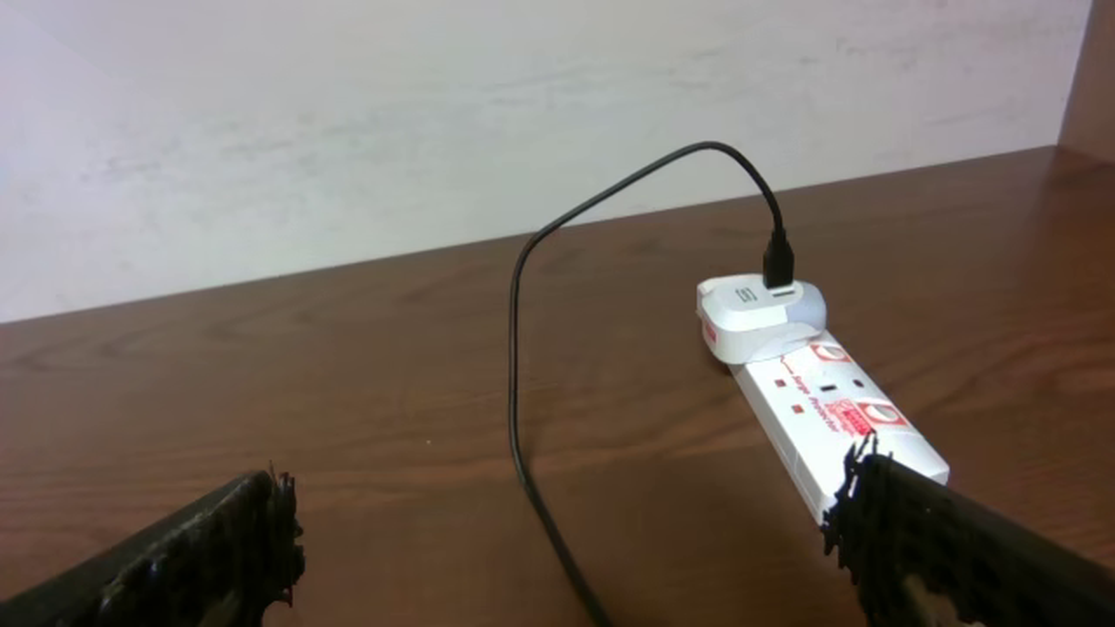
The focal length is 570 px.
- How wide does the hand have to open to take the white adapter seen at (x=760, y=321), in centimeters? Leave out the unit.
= 7.6
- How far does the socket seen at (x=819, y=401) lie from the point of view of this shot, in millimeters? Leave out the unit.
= 304
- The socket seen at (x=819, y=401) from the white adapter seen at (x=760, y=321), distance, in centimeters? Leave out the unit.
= 6.0
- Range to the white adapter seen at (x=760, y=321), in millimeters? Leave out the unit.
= 342
